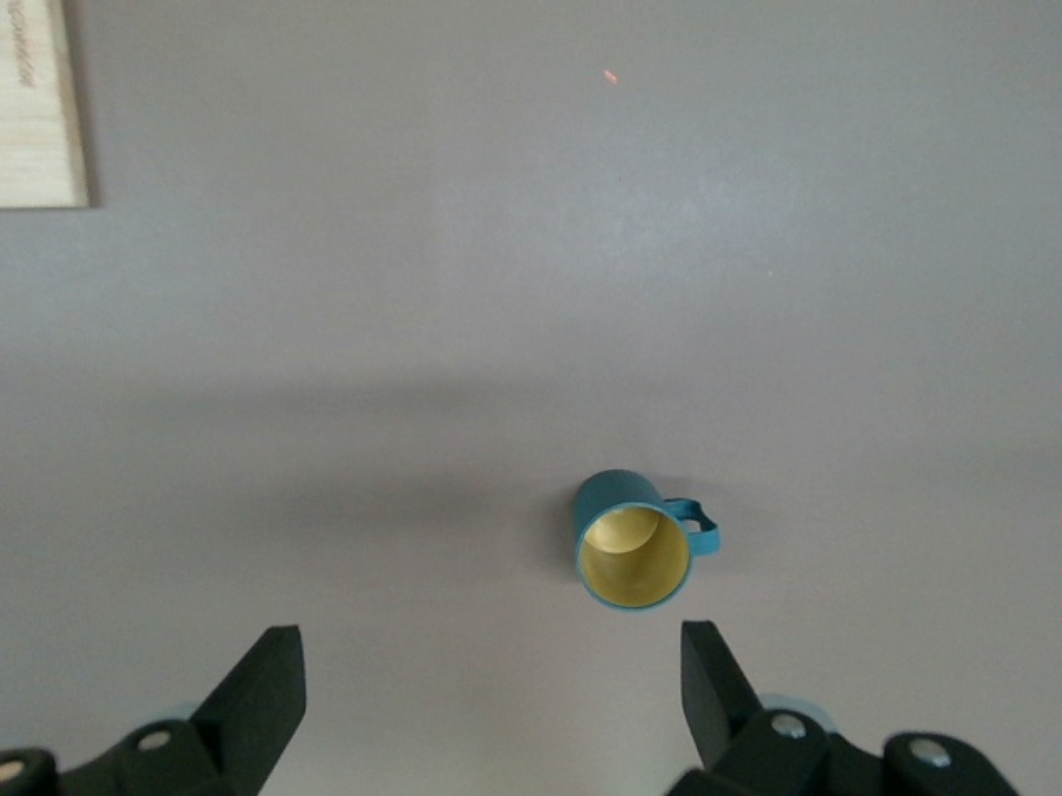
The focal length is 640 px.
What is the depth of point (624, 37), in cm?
48.0
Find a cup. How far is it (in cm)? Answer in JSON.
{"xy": [636, 551], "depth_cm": 53.4}
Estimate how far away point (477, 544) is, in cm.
55.1
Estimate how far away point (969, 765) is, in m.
0.092
